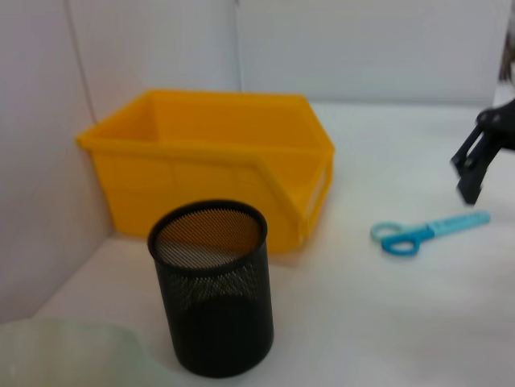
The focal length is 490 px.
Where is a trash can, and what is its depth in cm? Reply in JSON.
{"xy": [208, 246], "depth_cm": 38.7}
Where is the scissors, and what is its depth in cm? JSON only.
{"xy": [399, 234], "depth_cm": 47.2}
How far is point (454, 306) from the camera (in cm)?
39.8
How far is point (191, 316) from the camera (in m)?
0.33
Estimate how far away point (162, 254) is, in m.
0.36
